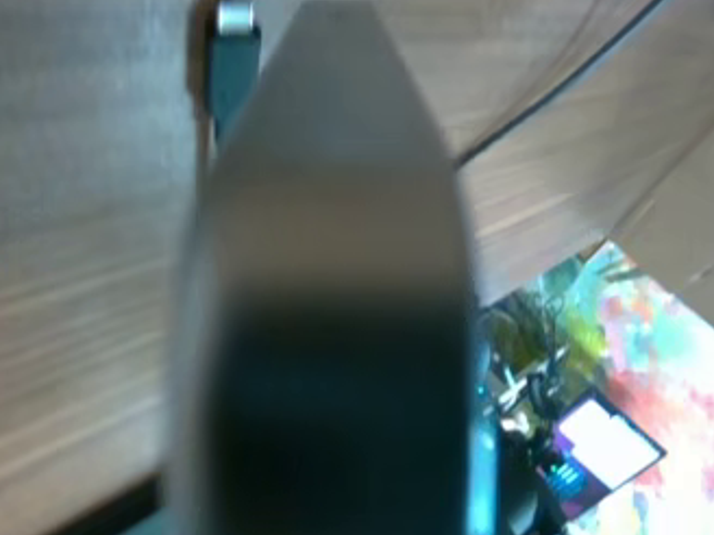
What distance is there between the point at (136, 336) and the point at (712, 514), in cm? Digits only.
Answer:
269.8
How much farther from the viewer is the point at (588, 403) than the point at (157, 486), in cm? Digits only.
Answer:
211.3
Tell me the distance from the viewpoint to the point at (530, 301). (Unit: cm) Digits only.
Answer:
263.6
